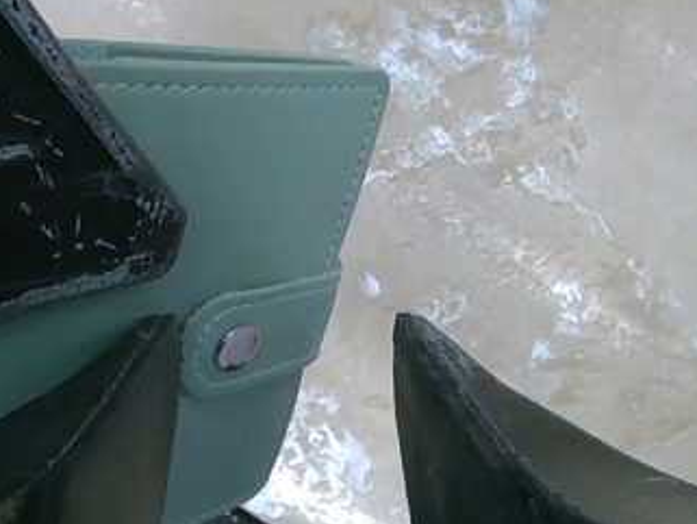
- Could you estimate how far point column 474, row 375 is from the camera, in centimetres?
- 11.4 centimetres
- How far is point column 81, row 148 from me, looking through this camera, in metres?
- 0.109 metres
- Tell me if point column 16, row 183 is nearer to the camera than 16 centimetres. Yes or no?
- Yes
